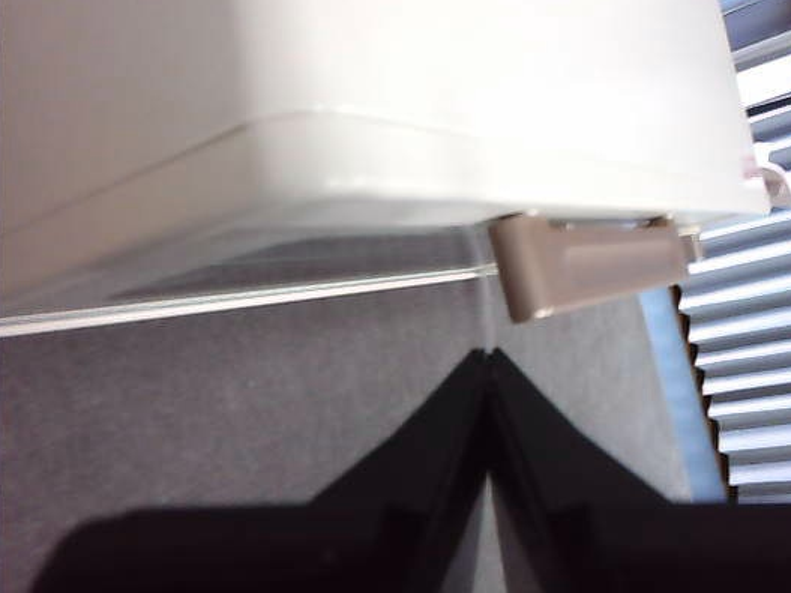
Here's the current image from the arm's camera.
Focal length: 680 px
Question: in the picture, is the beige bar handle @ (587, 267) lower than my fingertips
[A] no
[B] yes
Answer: [A]

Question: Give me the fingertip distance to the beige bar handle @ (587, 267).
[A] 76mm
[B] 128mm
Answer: [A]

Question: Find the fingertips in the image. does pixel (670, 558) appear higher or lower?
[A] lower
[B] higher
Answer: [A]

